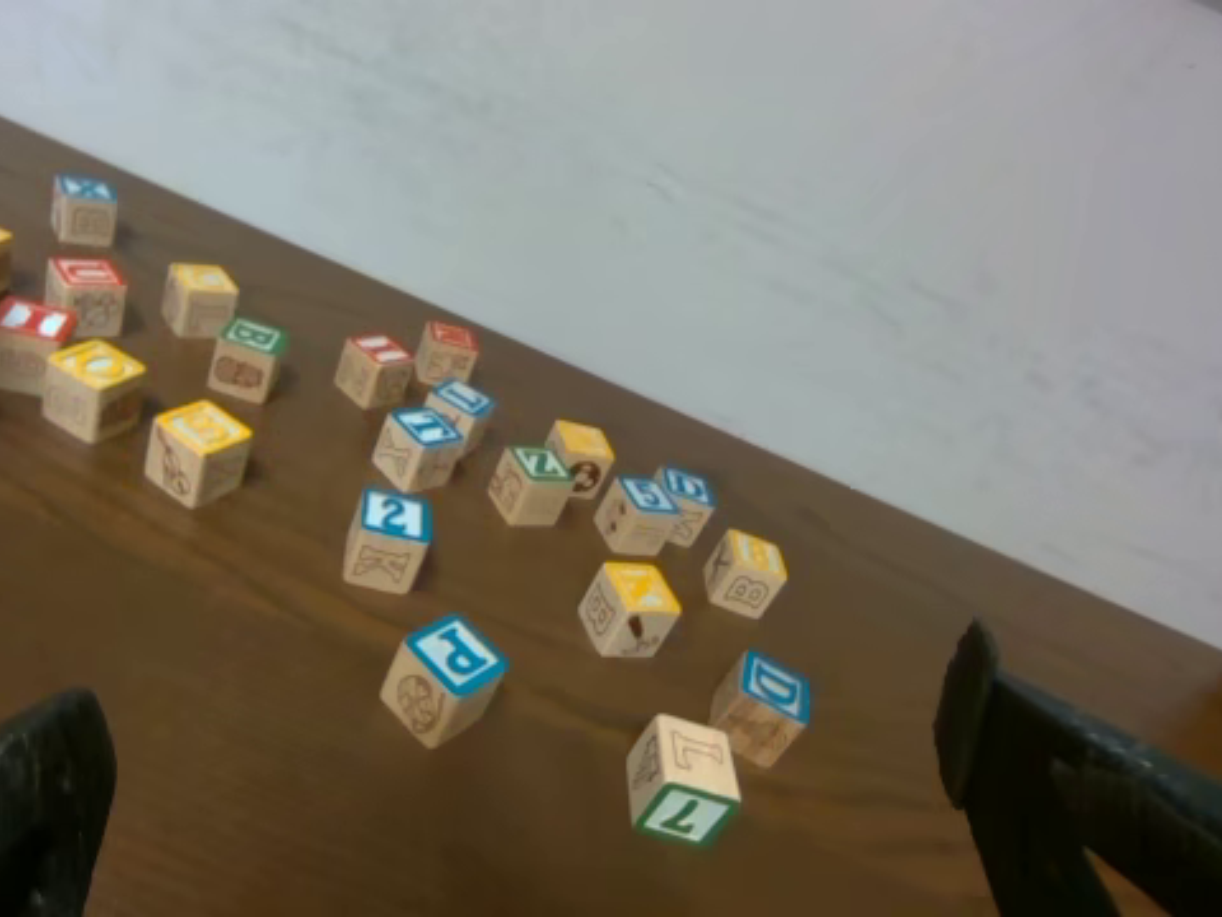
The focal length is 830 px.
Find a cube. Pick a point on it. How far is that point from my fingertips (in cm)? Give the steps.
Where the fingertips would meet: at (514, 758), depth ≈ 9.5 cm
Cube: at (449, 666), depth ≈ 29.1 cm
Ahead = object depth - fingertip depth = 29.1 - 9.5 = 19.6 cm
Right of the fingertips ≈ -2.3 cm
Down from the fingertips ≈ 4.0 cm
Total distance = sqrt(ahead^2 + right^2 + down^2) = sqrt(19.6^2 + (-2.3)^2 + 4.0^2) = 20.1 cm
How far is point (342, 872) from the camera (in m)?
0.249
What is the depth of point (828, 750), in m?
0.379
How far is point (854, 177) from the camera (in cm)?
53.5
